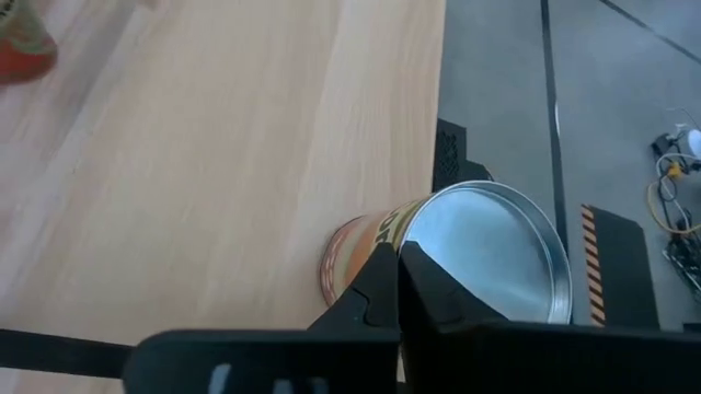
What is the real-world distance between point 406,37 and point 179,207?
20.7 cm

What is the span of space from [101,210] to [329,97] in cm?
14.0

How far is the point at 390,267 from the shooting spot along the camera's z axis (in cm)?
8.5

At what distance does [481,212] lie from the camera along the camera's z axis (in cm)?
12.5

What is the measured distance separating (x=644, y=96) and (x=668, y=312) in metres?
1.56

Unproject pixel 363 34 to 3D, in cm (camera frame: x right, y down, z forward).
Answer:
(0.6, -12.0, 25.8)

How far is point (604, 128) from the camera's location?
7.299ft

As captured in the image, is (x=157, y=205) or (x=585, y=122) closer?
(x=157, y=205)

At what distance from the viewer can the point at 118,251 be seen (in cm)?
16.1

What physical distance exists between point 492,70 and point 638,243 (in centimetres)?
126.9

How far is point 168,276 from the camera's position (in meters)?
0.17

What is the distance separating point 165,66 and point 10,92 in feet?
0.67

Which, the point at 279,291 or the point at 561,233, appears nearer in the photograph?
the point at 279,291

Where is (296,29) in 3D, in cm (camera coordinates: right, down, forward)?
(-3.9, -11.3, 23.6)

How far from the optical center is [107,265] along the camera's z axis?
157mm

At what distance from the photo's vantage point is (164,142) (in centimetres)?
18.2

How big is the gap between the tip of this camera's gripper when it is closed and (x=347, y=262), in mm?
43

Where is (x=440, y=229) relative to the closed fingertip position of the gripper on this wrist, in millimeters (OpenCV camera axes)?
(18, -8, 10)

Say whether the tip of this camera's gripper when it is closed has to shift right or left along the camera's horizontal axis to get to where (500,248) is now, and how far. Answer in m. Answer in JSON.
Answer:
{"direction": "right", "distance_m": 0.041}

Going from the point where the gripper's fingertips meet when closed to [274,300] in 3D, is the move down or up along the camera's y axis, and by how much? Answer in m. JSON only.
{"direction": "down", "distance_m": 0.033}

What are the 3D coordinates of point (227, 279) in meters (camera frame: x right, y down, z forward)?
(-0.063, 0.040, 0.175)

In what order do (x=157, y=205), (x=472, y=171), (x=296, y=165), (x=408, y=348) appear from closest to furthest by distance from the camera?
(x=408, y=348) → (x=157, y=205) → (x=296, y=165) → (x=472, y=171)

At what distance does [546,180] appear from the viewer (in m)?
1.85

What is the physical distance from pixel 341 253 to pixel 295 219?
0.05 meters

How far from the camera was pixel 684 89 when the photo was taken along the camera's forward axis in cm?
280.4

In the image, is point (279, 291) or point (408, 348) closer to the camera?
point (408, 348)

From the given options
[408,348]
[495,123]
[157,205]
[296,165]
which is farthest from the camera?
[495,123]
